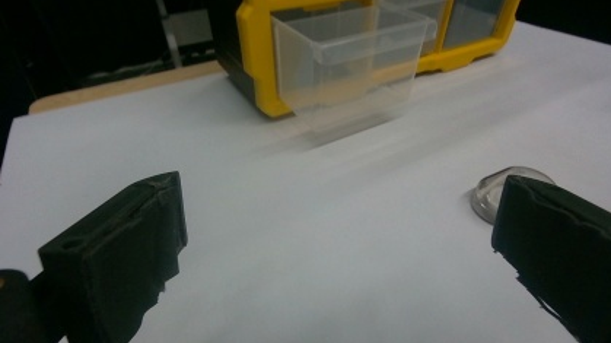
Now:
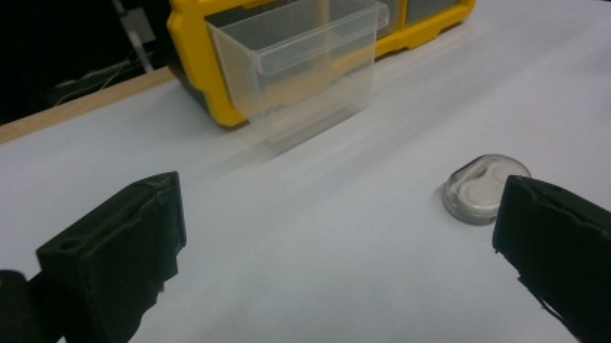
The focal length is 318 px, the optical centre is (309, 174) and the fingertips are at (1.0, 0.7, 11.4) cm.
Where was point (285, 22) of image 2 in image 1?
[331, 29]
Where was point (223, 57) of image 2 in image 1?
[280, 51]
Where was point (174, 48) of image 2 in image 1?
[236, 37]
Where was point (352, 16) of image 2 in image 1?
[403, 26]
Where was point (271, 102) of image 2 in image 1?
[321, 94]
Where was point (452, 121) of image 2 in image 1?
[482, 137]
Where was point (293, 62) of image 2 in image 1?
[350, 57]
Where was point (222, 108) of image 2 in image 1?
[269, 98]
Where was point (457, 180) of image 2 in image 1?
[486, 185]
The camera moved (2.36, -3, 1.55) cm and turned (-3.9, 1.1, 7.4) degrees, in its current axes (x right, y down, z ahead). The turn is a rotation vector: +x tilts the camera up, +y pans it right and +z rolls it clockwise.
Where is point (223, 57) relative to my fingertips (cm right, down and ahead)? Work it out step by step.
Same point in image 1: (280, 51)
Lens distortion: small
Corrected for the turn = (280, 51) rotated by (3.9, -1.1, -7.4) degrees = (255, 31)
Disparity in x = 255 - 223 = 32 px
Pixels from centre = 255 - 309 = -54 px
Depth = (focal length * move right - pixels from centre * move ahead) / disparity = (318 * 2.36 - (-54) * 1.55) / 32 = (750.48 - (-83.7)) / 32 = 834.18 / 32 = 26.1 cm
Right of the camera = (x - centre x) * depth / focal length = (223 - 309) * 26.1 / 318 = -7.1 cm
Down from the camera = (y - centre y) * depth / focal length = (57 - 174) * 26.1 / 318 = -9.6 cm
Offset = (right, down, depth) - fingertips = (-7.1, -9.6, 26.1) - (1.0, 0.7, 11.4) = (-8.1, -10.3, 14.7) cm
Would the fingertips close on that exact spot? no
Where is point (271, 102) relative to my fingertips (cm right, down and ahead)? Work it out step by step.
Same point in image 1: (321, 94)
Lens distortion: small
Corrected for the turn = (321, 94) rotated by (3.9, -1.1, -7.4) degrees = (303, 70)
Disparity in x = 303 - 271 = 32 px
Pixels from centre = 303 - 309 = -6 px
Depth = (focal length * move right - pixels from centre * move ahead) / disparity = (318 * 2.36 - (-6) * 1.55) / 32 = (750.48 - (-9.3)) / 32 = 759.78 / 32 = 23.7 cm
Right of the camera = (x - centre x) * depth / focal length = (271 - 309) * 23.7 / 318 = -2.8 cm
Down from the camera = (y - centre y) * depth / focal length = (102 - 174) * 23.7 / 318 = -5.4 cm
Offset = (right, down, depth) - fingertips = (-2.8, -5.4, 23.7) - (1.0, 0.7, 11.4) = (-3.8, -6.1, 12.3) cm
Would the fingertips close on that exact spot? no
